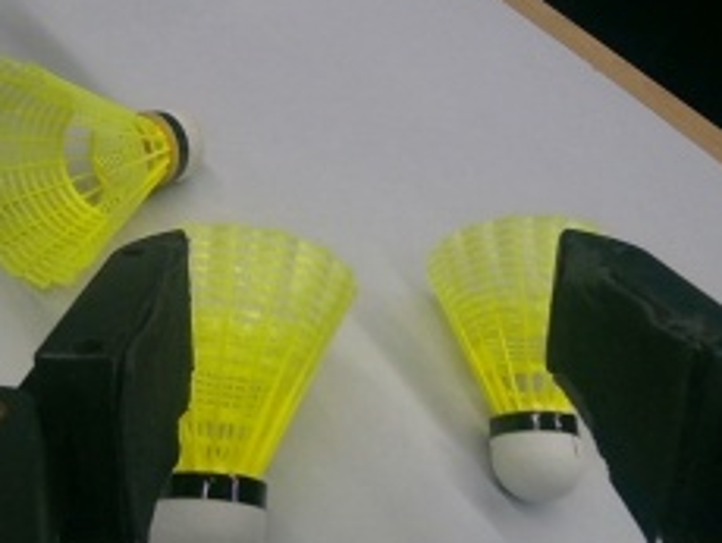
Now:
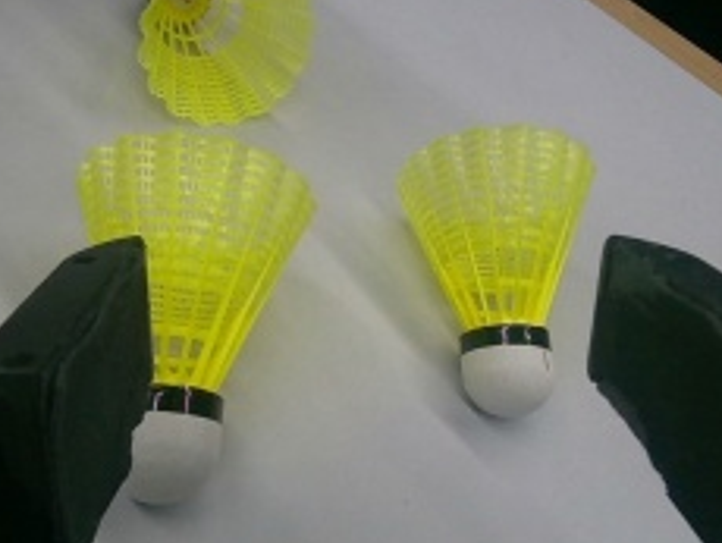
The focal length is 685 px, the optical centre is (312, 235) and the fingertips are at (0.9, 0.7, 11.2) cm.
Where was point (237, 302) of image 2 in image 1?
[283, 390]
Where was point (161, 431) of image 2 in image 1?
[210, 520]
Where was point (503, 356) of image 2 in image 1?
[534, 442]
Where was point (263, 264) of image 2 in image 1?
[308, 352]
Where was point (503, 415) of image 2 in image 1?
[532, 500]
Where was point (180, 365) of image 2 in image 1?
[229, 450]
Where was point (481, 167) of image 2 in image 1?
[514, 255]
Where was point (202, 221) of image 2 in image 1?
[254, 311]
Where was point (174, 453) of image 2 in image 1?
[220, 541]
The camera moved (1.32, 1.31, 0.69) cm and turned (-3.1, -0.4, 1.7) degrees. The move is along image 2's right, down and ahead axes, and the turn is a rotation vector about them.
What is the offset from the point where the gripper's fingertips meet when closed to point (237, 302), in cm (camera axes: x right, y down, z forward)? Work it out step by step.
Match in image 1: (283, 390)
Lens distortion: small
Corrected for the turn = (283, 390) rotated by (3.1, 0.4, -1.7) degrees = (292, 352)
Disparity in x = 292 - 237 = 55 px
Pixels from centre = 292 - 312 = -20 px
Depth = (focal length * move right - pixels from centre * move ahead) / disparity = (685 * 1.32 - (-20) * 0.69) / 55 = (904.2 - (-13.8)) / 55 = 918 / 55 = 16.7 cm
Right of the camera = (x - centre x) * depth / focal length = (237 - 312) * 16.7 / 685 = -1.8 cm
Down from the camera = (y - centre y) * depth / focal length = (302 - 235) * 16.7 / 685 = 1.6 cm
From the fingertips = (right, down, depth) - fingertips = (-1.8, 1.6, 16.7) - (0.9, 0.7, 11.2) = (-2.7, 0.9, 5.5) cm
Would closing now pinch that exact spot? no
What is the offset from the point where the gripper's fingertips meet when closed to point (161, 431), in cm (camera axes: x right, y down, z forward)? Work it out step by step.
Match in image 1: (210, 520)
Lens distortion: small
Corrected for the turn = (210, 520) rotated by (3.1, 0.4, -1.7) degrees = (225, 480)
Disparity in x = 225 - 161 = 64 px
Pixels from centre = 225 - 312 = -87 px
Depth = (focal length * move right - pixels from centre * move ahead) / disparity = (685 * 1.32 - (-87) * 0.69) / 64 = (904.2 - (-60.03)) / 64 = 964.23 / 64 = 15.1 cm
Right of the camera = (x - centre x) * depth / focal length = (161 - 312) * 15.1 / 685 = -3.3 cm
Down from the camera = (y - centre y) * depth / focal length = (431 - 235) * 15.1 / 685 = 4.3 cm
From the fingertips = (right, down, depth) - fingertips = (-3.3, 4.3, 15.1) - (0.9, 0.7, 11.2) = (-4.2, 3.6, 3.9) cm
Would closing now pinch that exact spot? no
